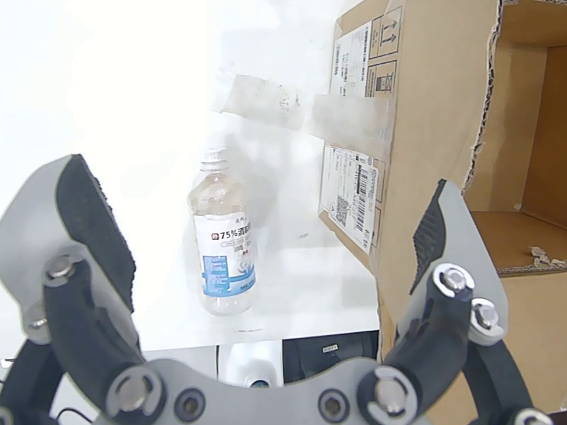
<question>Given the cardboard box at (556,78), is the bottle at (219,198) left or right of it in the image?</question>
<answer>left</answer>
<question>From this view, does the bottle appear wider than 9 cm? True or false?</question>
<answer>False.</answer>
<question>Take the cardboard box at (556,78) as the reference point: in the frame, is the bottle up or down from it?</question>
<answer>down</answer>
